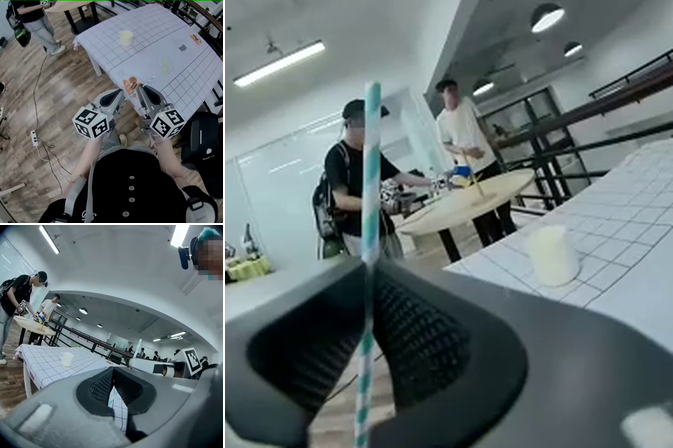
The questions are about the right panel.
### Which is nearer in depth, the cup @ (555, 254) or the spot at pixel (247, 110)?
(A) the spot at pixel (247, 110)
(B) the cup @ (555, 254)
B

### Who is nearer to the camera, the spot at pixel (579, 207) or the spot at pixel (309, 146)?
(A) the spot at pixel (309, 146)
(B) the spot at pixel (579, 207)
B

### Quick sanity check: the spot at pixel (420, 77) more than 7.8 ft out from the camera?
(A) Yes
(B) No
A

